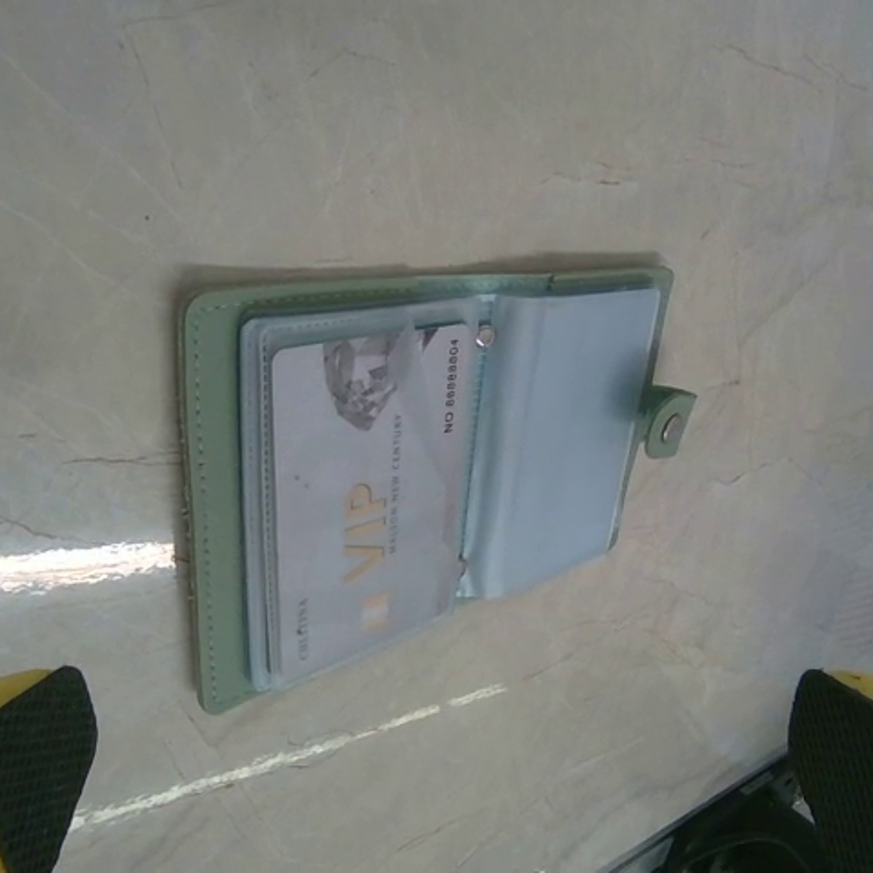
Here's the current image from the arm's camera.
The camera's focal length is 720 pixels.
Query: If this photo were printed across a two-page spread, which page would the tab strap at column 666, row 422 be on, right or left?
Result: right
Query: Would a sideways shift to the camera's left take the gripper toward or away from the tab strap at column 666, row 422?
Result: away from
